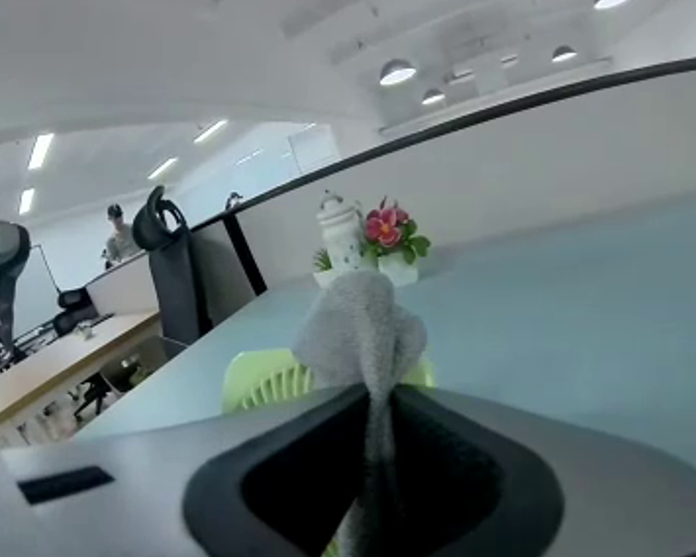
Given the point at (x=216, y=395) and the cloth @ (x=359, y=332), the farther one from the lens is the point at (x=216, y=395).
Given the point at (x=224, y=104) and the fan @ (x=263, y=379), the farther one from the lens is the point at (x=224, y=104).
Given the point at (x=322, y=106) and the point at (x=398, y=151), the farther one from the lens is the point at (x=322, y=106).
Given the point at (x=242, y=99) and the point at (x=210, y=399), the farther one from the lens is the point at (x=242, y=99).
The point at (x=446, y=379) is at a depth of twenty-seven centimetres.
